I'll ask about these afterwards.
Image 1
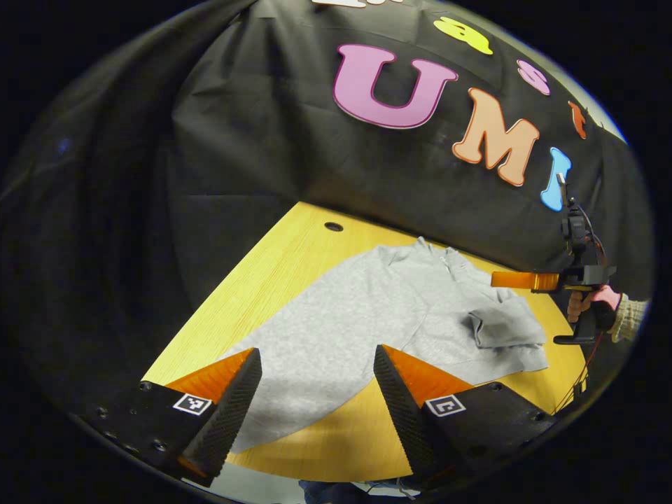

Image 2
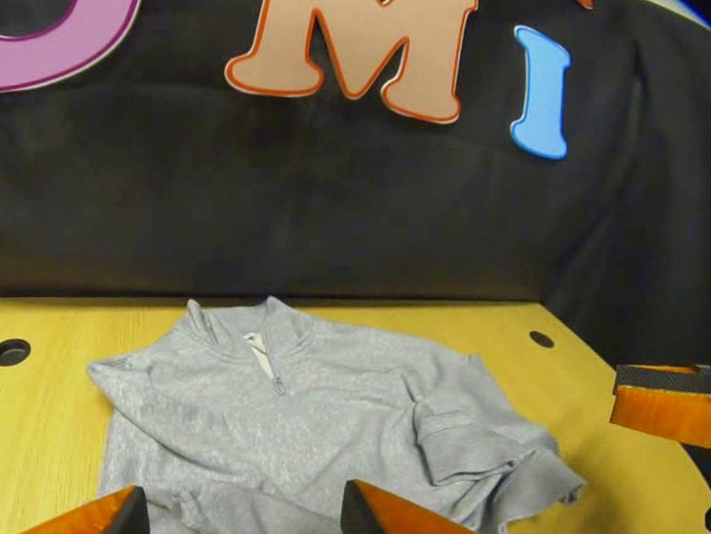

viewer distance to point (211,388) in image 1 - 7.7 cm.
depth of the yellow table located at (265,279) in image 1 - 34.6 cm.
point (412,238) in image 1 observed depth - 70.5 cm.
